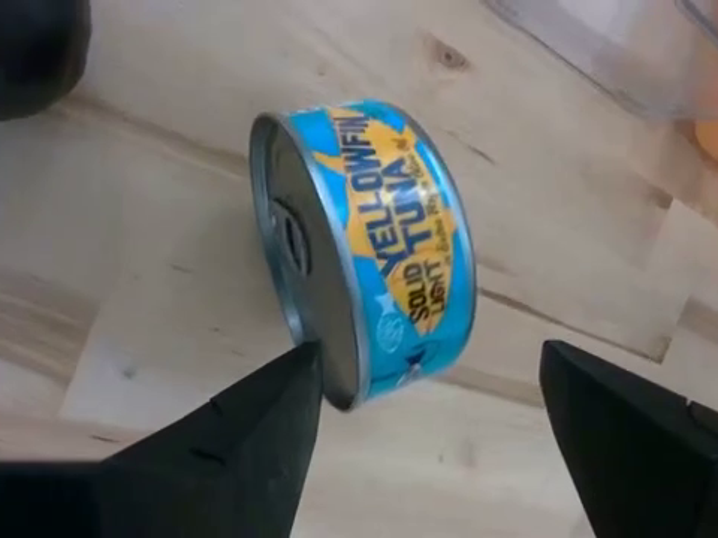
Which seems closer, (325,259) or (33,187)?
(325,259)

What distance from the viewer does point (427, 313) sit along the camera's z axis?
0.112 m

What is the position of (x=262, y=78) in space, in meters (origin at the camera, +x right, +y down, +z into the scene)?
(-0.033, -0.066, 0.169)

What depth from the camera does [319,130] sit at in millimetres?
114

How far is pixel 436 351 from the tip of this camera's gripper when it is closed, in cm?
1.3

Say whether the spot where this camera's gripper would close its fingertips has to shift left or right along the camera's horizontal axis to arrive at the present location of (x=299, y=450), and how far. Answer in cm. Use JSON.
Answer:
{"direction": "left", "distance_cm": 2.8}

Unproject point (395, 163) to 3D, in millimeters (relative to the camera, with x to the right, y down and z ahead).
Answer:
(9, -24, 111)

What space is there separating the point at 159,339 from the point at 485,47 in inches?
6.69

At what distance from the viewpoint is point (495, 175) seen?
0.209m

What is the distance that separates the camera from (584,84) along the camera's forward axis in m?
0.218

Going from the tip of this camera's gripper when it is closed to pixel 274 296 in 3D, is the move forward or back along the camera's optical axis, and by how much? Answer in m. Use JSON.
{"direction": "forward", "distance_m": 0.075}

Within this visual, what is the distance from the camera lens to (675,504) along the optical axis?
61 mm

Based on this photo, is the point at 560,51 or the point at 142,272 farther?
the point at 560,51

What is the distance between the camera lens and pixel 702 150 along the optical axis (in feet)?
0.832

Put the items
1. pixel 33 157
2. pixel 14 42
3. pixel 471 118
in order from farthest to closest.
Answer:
pixel 471 118
pixel 33 157
pixel 14 42

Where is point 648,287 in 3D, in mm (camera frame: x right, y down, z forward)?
(161, 10, 257)

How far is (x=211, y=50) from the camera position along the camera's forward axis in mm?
162

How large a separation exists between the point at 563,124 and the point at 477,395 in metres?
0.133

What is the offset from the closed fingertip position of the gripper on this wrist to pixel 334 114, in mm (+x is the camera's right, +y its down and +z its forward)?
(-23, -58, 12)

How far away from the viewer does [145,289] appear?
0.168 m

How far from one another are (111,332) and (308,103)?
10.4cm

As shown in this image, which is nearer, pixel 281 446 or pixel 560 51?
pixel 281 446

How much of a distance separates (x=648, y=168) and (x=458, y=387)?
15.1cm

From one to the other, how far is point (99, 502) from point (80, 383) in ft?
0.490

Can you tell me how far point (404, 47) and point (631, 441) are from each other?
161 mm

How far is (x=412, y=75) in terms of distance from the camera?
0.188 meters

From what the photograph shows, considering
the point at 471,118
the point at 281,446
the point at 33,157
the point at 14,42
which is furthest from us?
the point at 471,118
